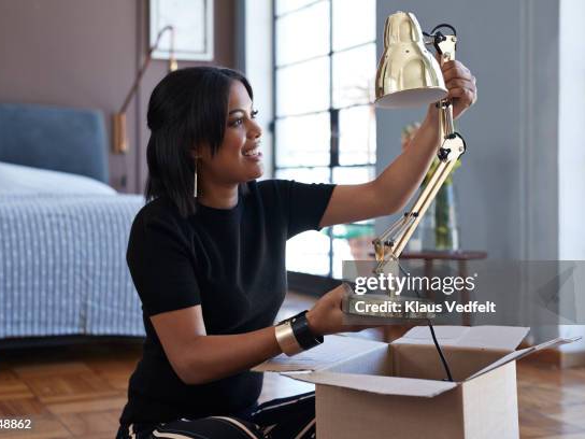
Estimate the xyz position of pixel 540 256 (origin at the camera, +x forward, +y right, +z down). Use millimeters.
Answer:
(3116, 884, 132)

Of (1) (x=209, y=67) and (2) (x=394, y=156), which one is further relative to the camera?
(2) (x=394, y=156)

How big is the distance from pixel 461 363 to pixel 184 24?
179 inches

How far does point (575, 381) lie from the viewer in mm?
2776

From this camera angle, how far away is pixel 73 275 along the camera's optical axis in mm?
3050

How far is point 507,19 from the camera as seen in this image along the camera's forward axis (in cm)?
320

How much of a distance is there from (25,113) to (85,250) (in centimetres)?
208

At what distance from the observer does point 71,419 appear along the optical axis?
91.6 inches

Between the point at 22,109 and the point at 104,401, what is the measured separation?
2789mm

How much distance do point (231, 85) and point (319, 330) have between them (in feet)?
1.64

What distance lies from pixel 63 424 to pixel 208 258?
111 cm

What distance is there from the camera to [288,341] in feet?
3.67

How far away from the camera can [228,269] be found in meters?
1.42

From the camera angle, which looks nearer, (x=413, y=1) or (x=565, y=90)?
(x=565, y=90)

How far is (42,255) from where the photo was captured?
301 centimetres

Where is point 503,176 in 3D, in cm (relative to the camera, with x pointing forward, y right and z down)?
(322, 78, -16)

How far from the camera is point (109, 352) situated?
3.33 m

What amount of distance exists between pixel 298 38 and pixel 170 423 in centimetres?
416

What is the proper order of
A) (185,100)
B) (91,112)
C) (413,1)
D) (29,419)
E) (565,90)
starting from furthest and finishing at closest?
(91,112) > (413,1) > (565,90) > (29,419) > (185,100)

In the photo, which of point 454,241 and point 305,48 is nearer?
point 454,241

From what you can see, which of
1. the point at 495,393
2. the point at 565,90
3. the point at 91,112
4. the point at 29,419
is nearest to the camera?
the point at 495,393

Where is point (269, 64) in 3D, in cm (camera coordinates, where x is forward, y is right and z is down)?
(556, -15, -99)

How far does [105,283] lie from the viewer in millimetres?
3089
